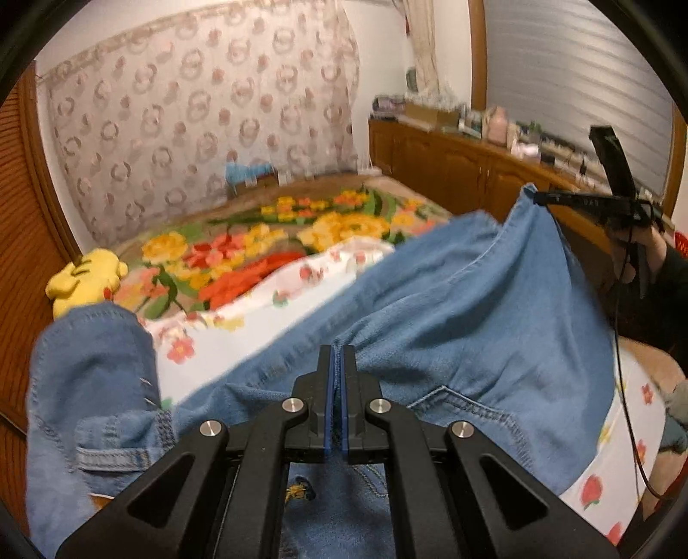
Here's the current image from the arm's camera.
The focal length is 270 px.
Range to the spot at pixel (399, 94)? Estimated at 1.705 meters.
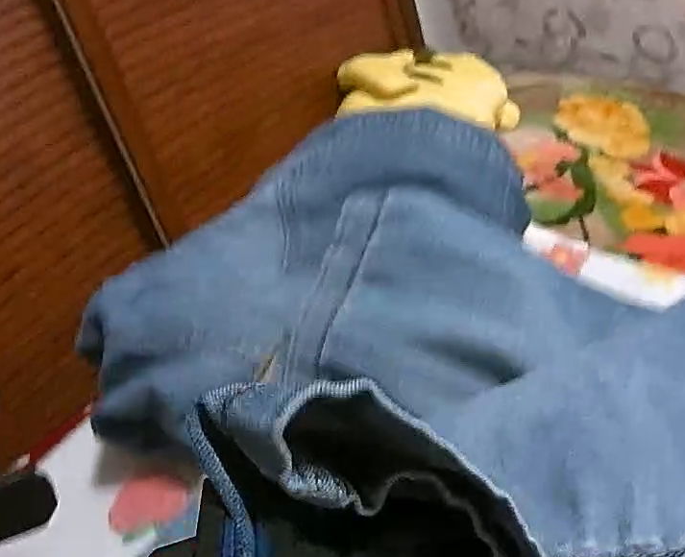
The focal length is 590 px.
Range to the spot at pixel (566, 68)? Estimated at 1.923 meters.
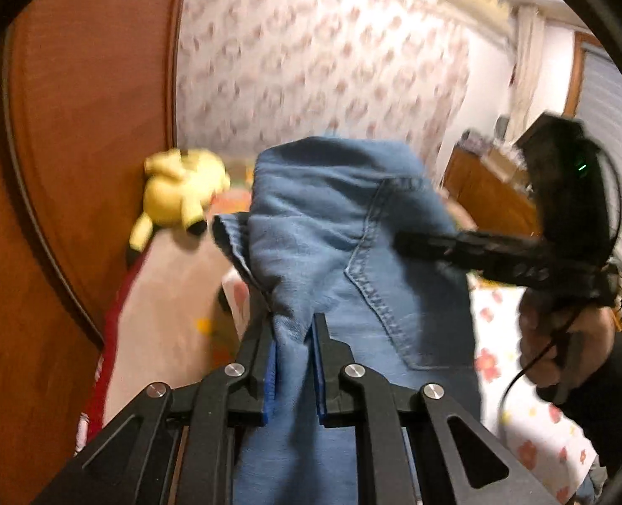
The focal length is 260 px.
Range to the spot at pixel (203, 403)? Estimated at 0.059 meters.
